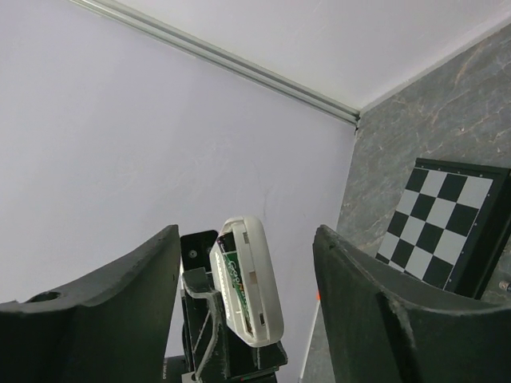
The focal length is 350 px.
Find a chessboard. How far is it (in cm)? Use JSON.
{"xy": [462, 199], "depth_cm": 41.8}
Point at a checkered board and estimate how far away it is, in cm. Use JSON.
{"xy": [427, 243], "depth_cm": 44.6}
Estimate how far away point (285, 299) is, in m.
0.783
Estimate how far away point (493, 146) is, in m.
0.446
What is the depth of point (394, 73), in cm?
70.9
